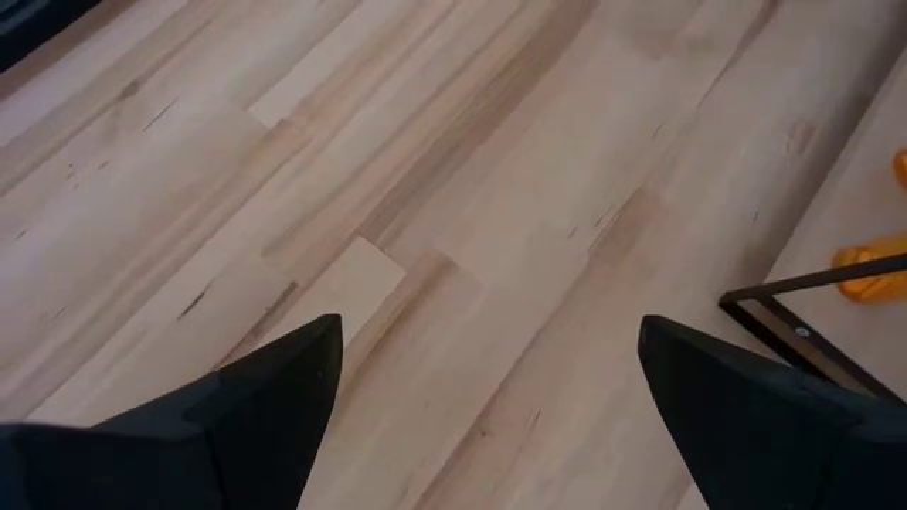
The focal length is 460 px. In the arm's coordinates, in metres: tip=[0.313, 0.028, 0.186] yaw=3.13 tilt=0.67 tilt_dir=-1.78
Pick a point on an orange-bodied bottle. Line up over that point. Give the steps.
Orange-bodied bottle: at (876, 289)
Going straight down, the gripper lands at: (425, 380)
Gap right in the image ≈ 0.280 m
Gap up in the image ≈ 0.054 m
Image right, in the arm's axes = (cos(yaw), sin(yaw)) = (cos(3.13), sin(3.13)) = (-1.000, 0.012)
Image up, in the arm's axes = (-sin(yaw), cos(yaw)) = (-0.012, -1.000)
Move = gap right * image right + gap up * image up = 0.280 * (-1.000, 0.012) + 0.054 * (-0.012, -1.000) = (-0.281, -0.051) m
New position = tip + move = (0.313, 0.028) + (-0.281, -0.051) = (0.032, -0.023) m
Distance to move = sqrt((-0.281)^2 + (-0.051)^2) = 0.286 m
Lined up to begin with (within 0.02 m)? 0.286 >= 0.02, so no
